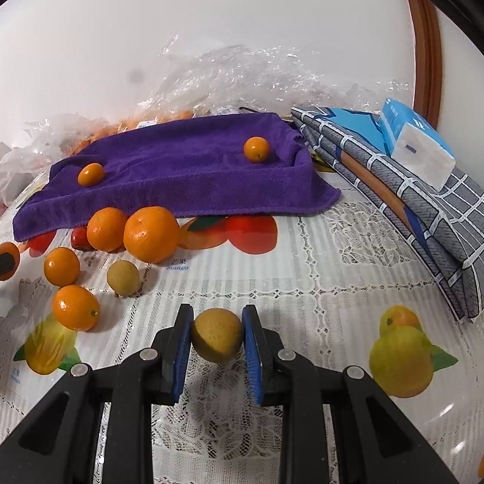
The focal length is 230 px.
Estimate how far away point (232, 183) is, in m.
0.183
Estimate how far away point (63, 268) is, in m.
0.157
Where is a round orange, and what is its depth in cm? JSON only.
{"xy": [152, 232], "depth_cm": 15.2}
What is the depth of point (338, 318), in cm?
12.4
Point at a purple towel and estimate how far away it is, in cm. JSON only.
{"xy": [189, 167], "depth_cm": 26.7}
